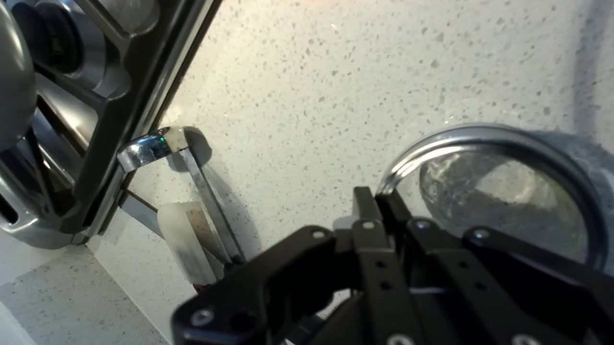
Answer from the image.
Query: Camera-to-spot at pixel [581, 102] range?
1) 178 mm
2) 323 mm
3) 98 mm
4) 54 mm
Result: 1
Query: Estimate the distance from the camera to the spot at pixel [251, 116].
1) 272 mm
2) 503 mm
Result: 1
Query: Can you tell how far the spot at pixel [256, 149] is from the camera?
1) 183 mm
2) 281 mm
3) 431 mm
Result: 2
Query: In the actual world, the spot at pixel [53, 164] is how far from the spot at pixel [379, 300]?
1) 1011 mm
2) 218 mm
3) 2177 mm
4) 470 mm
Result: 4
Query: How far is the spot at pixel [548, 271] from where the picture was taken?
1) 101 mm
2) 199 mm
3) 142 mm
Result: 1
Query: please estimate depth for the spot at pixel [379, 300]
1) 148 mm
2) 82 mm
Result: 2
